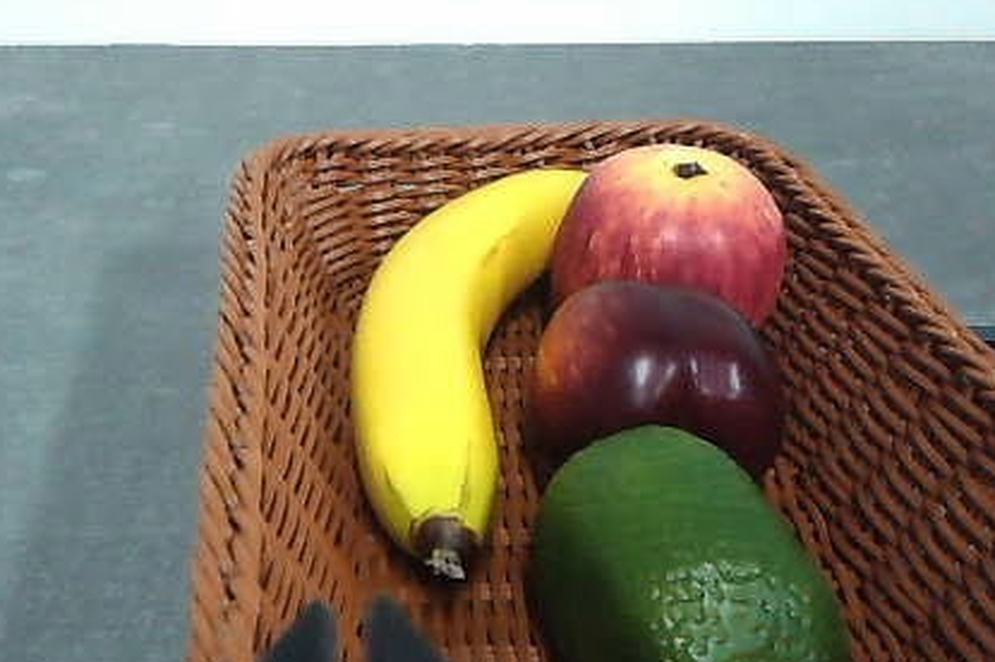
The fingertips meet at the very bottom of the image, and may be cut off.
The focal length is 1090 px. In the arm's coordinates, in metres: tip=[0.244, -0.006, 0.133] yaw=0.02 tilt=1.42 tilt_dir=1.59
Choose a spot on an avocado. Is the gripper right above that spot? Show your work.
Avocado: at (686, 598)
Where the gripper would land: below the image
Offset right in the image ≈ 0.063 m
Offset up in the image ≈ 0.072 m
Image right, in the arm's axes = (cos(yaw), sin(yaw)) = (cos(0.02), sin(0.02)) = (1.000, 0.020)
Image up, in the arm's axes = (-sin(yaw), cos(yaw)) = (-0.020, 1.000)
Move = offset right × image right + offset up × image up = 0.063 × (1.000, 0.020) + 0.072 × (-0.020, 1.000) = (0.062, 0.073) m
New position = tip + move = (0.244, -0.006) + (0.062, 0.073) = (0.306, 0.067) m
Length of the move = √(0.062² + 0.073²) = 0.096 m
Lined up (within 0.02 m)? 0.096 ≥ 0.02, so no
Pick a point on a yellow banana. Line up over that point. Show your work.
Yellow banana: at (435, 360)
Where the gripper would land: below the image
Offset right in the image ≈ 0.021 m
Offset up in the image ≈ 0.163 m
Image right, in the arm's axes = (cos(yaw), sin(yaw)) = (cos(0.02), sin(0.02)) = (1.000, 0.020)
Image up, in the arm's axes = (-sin(yaw), cos(yaw)) = (-0.020, 1.000)
Move = offset right × image right + offset up × image up = 0.021 × (1.000, 0.020) + 0.163 × (-0.020, 1.000) = (0.018, 0.163) m
New position = tip + move = (0.244, -0.006) + (0.018, 0.163) = (0.262, 0.157) m
Length of the move = √(0.018² + 0.163²) = 0.164 m
Lined up already (within 0.02 m)? 0.164 ≥ 0.02, so no
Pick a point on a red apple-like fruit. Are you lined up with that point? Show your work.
Red apple-like fruit: at (672, 221)
Where the gripper would land: below the image
Offset right in the image ≈ 0.091 m
Offset up in the image ≈ 0.200 m
Image right, in the arm's axes = (cos(yaw), sin(yaw)) = (cos(0.02), sin(0.02)) = (1.000, 0.020)
Image up, in the arm's axes = (-sin(yaw), cos(yaw)) = (-0.020, 1.000)
Move = offset right × image right + offset up × image up = 0.091 × (1.000, 0.020) + 0.200 × (-0.020, 1.000) = (0.087, 0.202) m
New position = tip + move = (0.244, -0.006) + (0.087, 0.202) = (0.331, 0.196) m
Length of the move = √(0.087² + 0.202²) = 0.220 m
Lined up (within 0.02 m)? 0.220 ≥ 0.02, so no
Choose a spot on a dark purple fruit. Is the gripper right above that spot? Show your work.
Dark purple fruit: at (655, 365)
Where the gripper would land: below the image
Offset right in the image ≈ 0.074 m
Offset up in the image ≈ 0.143 m
Image right, in the arm's axes = (cos(yaw), sin(yaw)) = (cos(0.02), sin(0.02)) = (1.000, 0.020)
Image up, in the arm's axes = (-sin(yaw), cos(yaw)) = (-0.020, 1.000)
Move = offset right × image right + offset up × image up = 0.074 × (1.000, 0.020) + 0.143 × (-0.020, 1.000) = (0.071, 0.144) m
New position = tip + move = (0.244, -0.006) + (0.071, 0.144) = (0.315, 0.138) m
Length of the move = √(0.071² + 0.144²) = 0.161 m
Lined up (within 0.02 m)? 0.161 ≥ 0.02, so no
